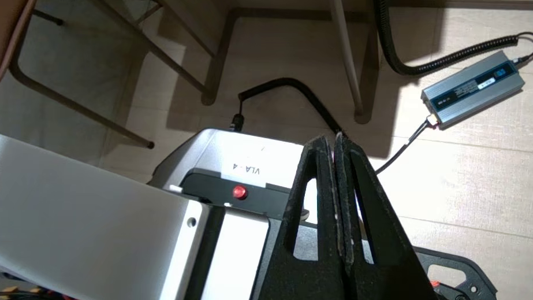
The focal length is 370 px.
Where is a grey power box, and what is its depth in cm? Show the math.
Position in the image: (466, 93)
Endpoints: (430, 111), (515, 67)
Apparent size = √((515 - 430)² + (111 - 67)²) = 96 px
Real size ≈ 22.5 cm
Depth = focal length · real size / apparent size = 370 · 22.5 / 96 = 86.7 cm
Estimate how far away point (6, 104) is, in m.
1.346
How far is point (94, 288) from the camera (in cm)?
31.2
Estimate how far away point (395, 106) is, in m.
1.008
